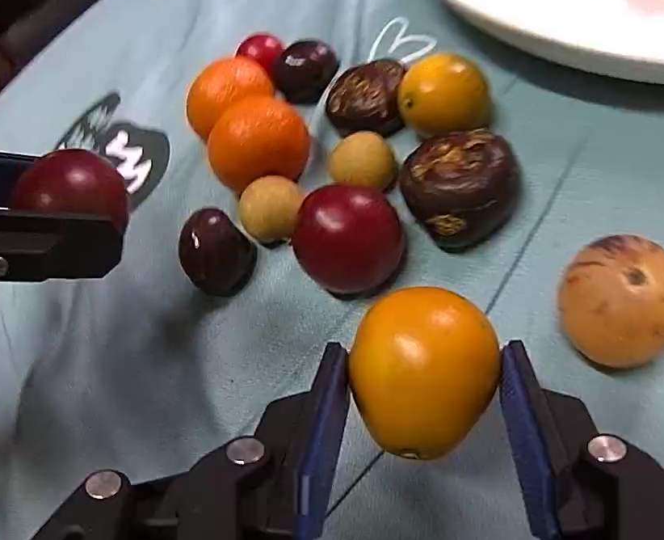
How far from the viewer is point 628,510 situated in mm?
57

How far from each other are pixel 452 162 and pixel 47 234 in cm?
13.6

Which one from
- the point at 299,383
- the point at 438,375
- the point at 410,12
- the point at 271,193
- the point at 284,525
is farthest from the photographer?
the point at 410,12

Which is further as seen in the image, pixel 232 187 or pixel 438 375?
pixel 232 187

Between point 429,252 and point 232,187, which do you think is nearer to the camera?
point 429,252

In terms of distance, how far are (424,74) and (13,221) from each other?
0.157 m

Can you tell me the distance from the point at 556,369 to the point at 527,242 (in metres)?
0.049

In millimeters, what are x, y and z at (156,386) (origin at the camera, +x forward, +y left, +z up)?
(190, 73, -47)

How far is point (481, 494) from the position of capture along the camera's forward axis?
0.137 meters

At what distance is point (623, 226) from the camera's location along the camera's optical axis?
15.9cm

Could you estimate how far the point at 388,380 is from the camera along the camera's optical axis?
10.7 centimetres

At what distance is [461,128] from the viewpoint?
7.38 inches

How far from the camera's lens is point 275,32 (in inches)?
11.52

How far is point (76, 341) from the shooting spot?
0.215m

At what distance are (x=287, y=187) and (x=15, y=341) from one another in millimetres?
176

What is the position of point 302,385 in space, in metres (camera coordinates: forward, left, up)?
(0.172, 0.011, -0.040)

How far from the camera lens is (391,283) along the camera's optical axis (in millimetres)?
182

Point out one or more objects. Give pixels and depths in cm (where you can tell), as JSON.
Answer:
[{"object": "white plate", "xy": [500, 2]}, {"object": "orange-yellow fruit", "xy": [425, 370], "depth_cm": 10.4}]
